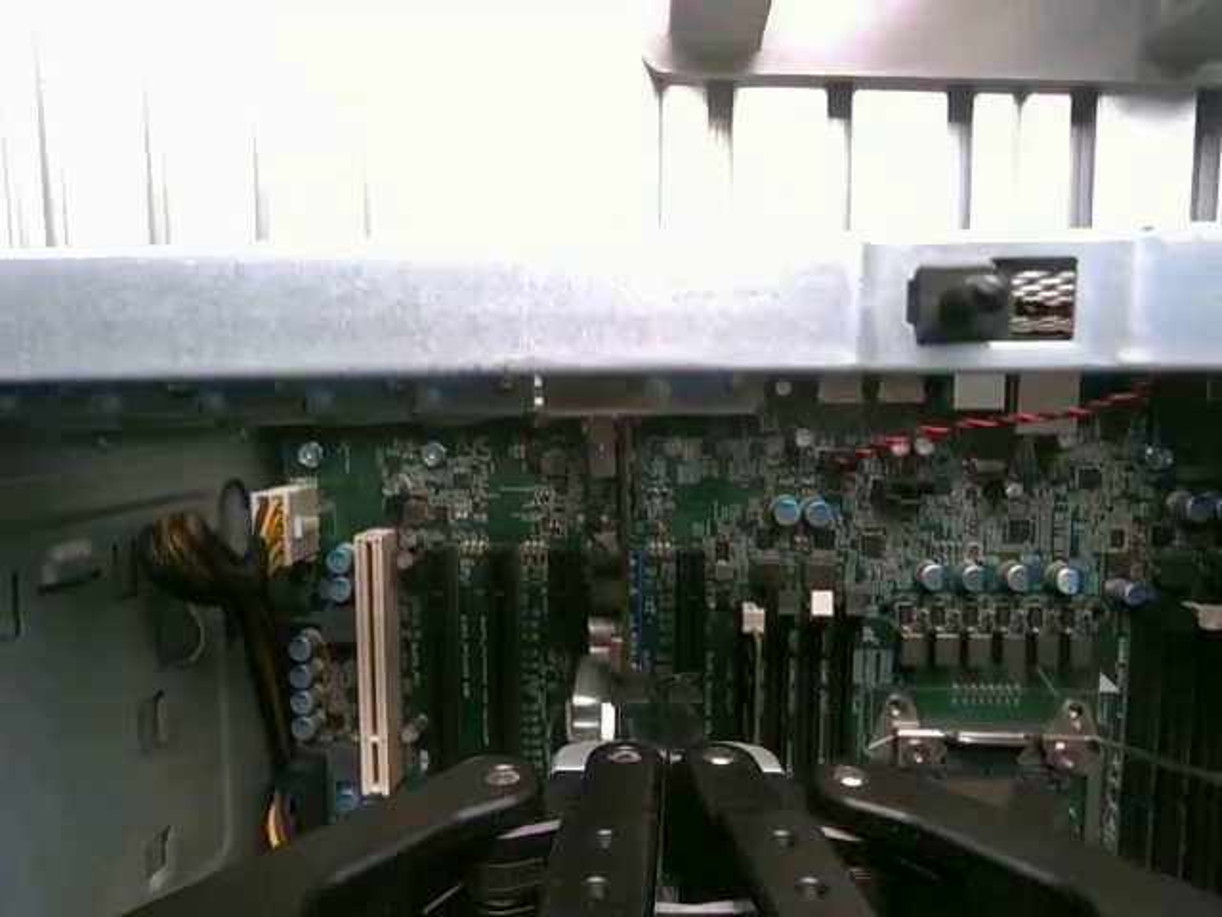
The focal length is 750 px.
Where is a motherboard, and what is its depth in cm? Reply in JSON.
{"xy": [860, 568], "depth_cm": 24.1}
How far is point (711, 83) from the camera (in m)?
0.250
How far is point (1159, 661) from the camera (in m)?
0.235
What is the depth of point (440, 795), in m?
0.095
